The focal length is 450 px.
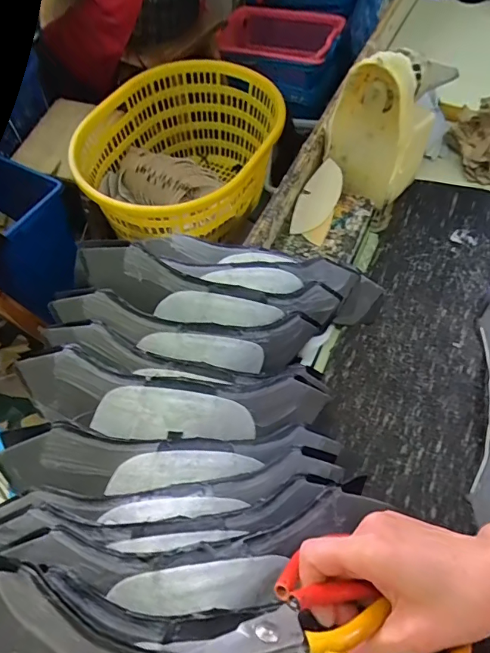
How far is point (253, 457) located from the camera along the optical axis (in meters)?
0.390

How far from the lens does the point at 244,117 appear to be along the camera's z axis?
1230mm

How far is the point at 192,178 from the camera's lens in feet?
3.773

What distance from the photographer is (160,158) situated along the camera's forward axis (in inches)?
45.51

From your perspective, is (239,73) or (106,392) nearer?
(106,392)

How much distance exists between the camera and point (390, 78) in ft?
1.719

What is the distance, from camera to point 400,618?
0.244 meters

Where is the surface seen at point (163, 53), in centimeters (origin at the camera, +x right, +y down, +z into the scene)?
(-22.6, -75.4, 123.9)

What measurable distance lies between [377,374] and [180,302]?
25.9cm

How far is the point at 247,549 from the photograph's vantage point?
304mm

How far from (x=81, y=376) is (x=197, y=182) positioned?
0.849m

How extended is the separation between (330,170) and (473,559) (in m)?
0.507

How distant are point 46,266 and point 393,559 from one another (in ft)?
3.380

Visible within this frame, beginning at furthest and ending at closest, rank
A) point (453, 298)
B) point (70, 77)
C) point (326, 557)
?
1. point (70, 77)
2. point (453, 298)
3. point (326, 557)

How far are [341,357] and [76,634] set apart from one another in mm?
394

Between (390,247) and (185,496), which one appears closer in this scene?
(185,496)

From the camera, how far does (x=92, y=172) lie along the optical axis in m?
1.056

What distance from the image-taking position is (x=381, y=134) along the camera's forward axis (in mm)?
598

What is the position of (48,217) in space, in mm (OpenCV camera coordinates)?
(-464, -258, 1059)

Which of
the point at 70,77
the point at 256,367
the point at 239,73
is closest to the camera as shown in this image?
the point at 256,367

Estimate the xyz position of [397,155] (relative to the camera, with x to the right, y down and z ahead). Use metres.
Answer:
(0.208, -0.232, 0.610)

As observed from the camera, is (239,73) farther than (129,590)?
Yes

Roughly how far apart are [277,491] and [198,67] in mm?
1125
